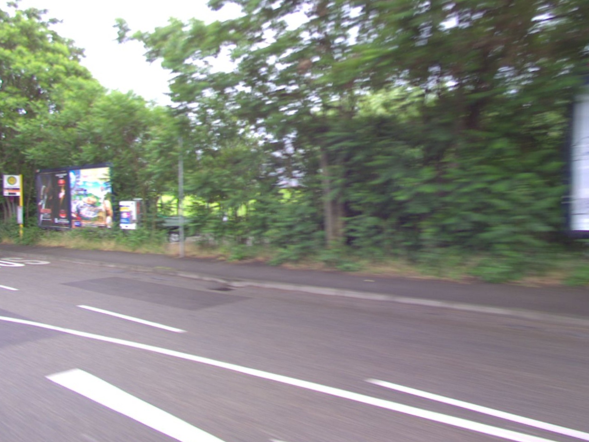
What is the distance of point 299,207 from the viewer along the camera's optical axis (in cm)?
1324

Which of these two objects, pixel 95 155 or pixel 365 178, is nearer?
pixel 365 178

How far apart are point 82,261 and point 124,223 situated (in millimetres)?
2138

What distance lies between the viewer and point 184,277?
11435mm

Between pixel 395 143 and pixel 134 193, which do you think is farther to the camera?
pixel 134 193

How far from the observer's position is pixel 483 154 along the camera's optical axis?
879 cm

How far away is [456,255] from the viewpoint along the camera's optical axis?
9.01 metres

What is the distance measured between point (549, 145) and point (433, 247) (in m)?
2.85

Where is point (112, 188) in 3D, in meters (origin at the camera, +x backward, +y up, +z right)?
(-17.40, 1.20, -6.88)

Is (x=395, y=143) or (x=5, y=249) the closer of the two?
(x=395, y=143)

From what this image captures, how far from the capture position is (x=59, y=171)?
25.8 m

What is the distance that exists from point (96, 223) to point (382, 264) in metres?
13.6

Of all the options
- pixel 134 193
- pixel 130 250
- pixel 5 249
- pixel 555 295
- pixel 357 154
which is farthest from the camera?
pixel 5 249

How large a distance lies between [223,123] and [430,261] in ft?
25.2

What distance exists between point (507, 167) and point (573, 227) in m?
1.81

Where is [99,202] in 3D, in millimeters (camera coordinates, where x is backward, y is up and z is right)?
(-18802, 715, -7950)

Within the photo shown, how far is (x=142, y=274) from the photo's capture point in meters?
12.6

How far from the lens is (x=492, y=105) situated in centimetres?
871

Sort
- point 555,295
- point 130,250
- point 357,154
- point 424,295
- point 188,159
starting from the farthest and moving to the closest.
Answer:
point 130,250 → point 188,159 → point 357,154 → point 424,295 → point 555,295

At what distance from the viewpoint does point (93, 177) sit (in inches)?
748

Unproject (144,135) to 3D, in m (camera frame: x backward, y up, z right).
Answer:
(-17.44, 3.17, -5.68)

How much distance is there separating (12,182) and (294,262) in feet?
61.6

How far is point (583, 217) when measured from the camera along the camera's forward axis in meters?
7.79
